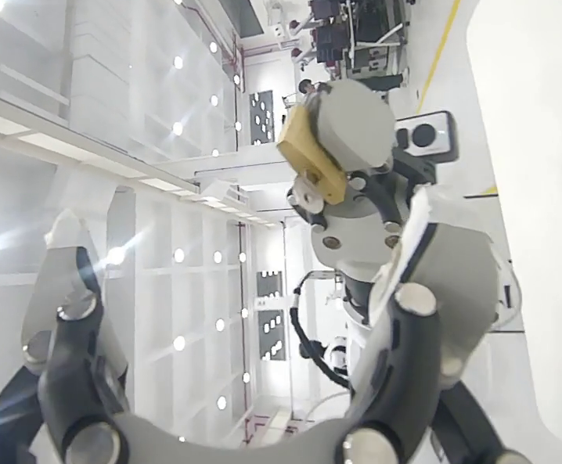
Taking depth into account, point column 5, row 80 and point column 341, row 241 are 4226 mm apart.
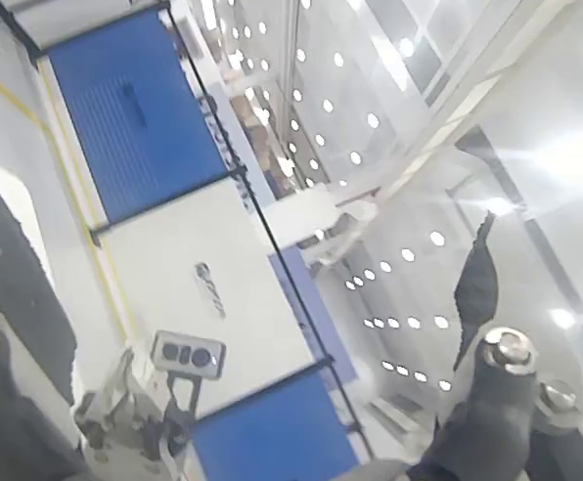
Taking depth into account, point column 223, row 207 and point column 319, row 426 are 1610 mm apart.
